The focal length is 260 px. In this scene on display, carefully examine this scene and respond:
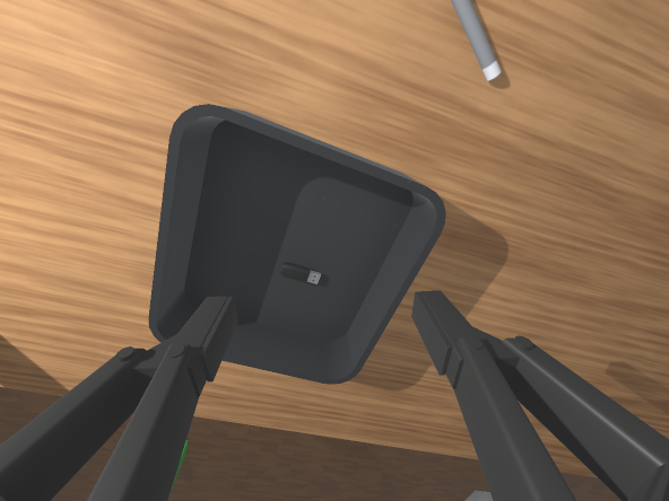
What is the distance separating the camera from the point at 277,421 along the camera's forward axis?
386mm

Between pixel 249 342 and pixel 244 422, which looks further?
pixel 244 422

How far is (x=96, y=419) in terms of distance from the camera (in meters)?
0.068

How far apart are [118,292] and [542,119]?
44.3cm

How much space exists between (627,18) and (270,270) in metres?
0.353

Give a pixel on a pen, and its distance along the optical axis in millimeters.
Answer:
[471, 25], 190 millimeters

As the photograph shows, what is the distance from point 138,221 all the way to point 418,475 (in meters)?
2.855

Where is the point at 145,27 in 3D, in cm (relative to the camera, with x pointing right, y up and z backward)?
(-13.8, 16.2, -18.3)

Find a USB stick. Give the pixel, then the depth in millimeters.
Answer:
(300, 273), 266 millimeters

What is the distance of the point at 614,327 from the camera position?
1.126 feet

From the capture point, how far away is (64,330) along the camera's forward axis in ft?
0.960

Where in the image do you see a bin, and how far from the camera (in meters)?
(275, 220), 0.250 meters

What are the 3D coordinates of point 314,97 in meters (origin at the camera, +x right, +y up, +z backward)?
(-0.017, 0.124, -0.211)

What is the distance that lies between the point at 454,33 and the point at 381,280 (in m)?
0.210

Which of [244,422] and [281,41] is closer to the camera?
[281,41]

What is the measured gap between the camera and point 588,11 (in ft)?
0.656

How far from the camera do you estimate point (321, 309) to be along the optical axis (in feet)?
0.982

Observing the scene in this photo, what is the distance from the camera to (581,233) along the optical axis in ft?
0.923

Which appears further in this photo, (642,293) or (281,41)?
(642,293)

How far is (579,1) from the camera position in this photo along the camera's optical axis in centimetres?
19.7
